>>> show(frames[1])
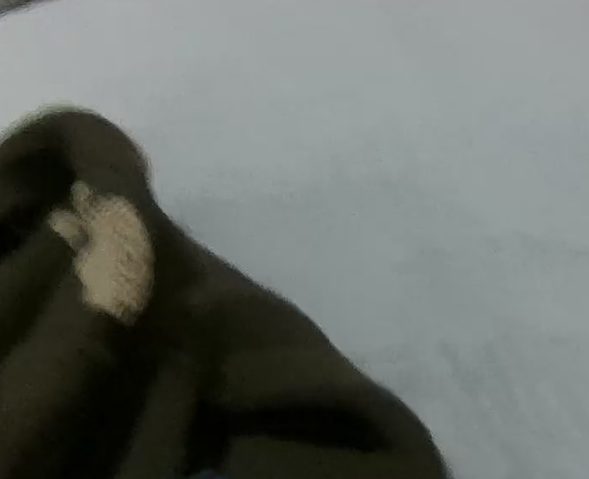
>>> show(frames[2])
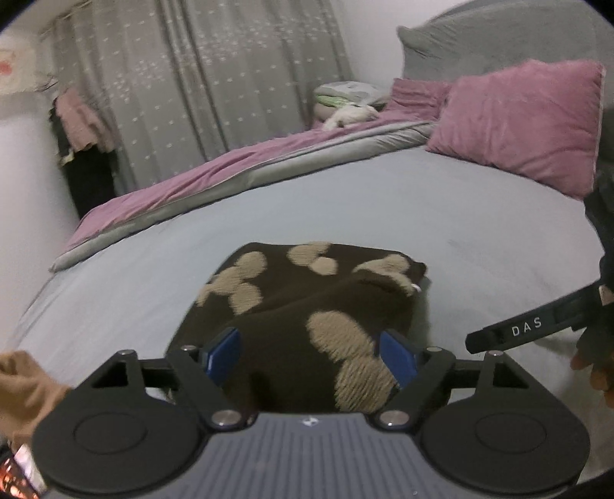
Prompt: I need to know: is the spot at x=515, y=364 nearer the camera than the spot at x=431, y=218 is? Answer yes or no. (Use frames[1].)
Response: Yes.

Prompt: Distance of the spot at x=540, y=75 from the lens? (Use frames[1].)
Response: Around 15.6 in.

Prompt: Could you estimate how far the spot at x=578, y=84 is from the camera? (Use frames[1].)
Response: About 14.9 in.

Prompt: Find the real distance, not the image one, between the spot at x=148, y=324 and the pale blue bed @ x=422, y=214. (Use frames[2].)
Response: Roughly 22.3 in.

